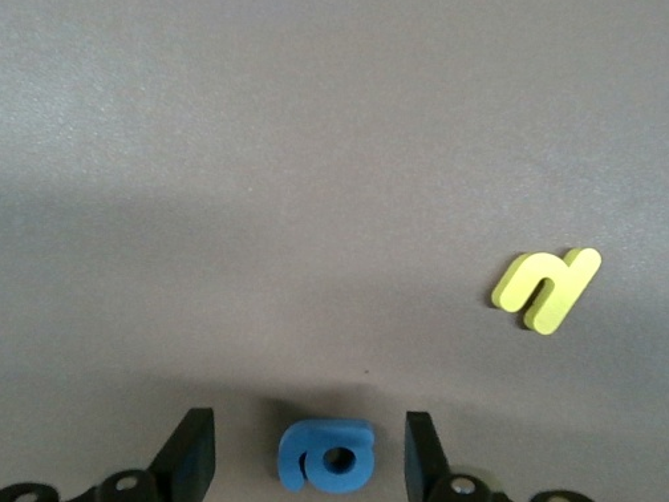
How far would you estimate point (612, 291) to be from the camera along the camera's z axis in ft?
0.593

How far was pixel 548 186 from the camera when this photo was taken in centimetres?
17.8

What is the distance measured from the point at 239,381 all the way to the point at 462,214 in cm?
9.7

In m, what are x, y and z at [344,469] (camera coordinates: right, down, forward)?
(0.003, 0.076, 0.178)

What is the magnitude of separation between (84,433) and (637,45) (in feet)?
0.774

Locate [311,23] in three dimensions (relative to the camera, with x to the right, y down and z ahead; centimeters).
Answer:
(-0.8, -7.7, 17.3)

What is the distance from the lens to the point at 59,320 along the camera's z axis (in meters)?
0.178

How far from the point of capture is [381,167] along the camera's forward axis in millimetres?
177

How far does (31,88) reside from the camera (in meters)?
0.174

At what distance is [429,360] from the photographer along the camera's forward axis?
18.1cm

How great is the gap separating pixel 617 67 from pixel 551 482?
0.150 meters

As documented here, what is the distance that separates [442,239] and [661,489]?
0.124m

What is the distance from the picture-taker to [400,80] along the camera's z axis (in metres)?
0.175

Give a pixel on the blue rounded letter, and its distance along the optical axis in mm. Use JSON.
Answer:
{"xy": [327, 453], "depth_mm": 182}

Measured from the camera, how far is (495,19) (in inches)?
6.85
